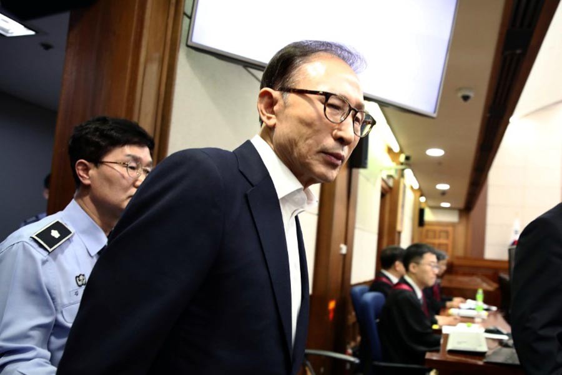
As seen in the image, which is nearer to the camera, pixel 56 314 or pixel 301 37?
pixel 56 314

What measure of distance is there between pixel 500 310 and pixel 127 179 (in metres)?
5.45

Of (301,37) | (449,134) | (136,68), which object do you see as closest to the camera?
(136,68)

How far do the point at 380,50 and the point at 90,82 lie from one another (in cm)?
131

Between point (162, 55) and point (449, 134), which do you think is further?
point (449, 134)

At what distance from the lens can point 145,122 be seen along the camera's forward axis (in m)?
1.71

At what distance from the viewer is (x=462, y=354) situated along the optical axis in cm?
219

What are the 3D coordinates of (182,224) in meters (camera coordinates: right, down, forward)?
(-0.14, 0.05, 0.72)

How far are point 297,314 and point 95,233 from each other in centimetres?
65

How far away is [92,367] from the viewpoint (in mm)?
667

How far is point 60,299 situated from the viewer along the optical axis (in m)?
1.13

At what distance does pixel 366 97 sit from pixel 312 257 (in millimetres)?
1903

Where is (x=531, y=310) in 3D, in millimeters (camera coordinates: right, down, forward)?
(804, 393, 1562)

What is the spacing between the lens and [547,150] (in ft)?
49.8

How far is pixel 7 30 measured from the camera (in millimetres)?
1661

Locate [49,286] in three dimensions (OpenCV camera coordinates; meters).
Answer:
(-0.53, 0.23, 1.12)

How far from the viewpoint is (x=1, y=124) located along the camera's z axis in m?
4.54

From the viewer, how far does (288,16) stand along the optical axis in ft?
6.56

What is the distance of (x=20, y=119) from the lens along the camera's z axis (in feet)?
15.5

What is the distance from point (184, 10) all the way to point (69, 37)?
1.44ft

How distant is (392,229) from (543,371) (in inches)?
281

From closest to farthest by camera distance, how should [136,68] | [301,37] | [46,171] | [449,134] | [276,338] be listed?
[276,338], [136,68], [301,37], [46,171], [449,134]
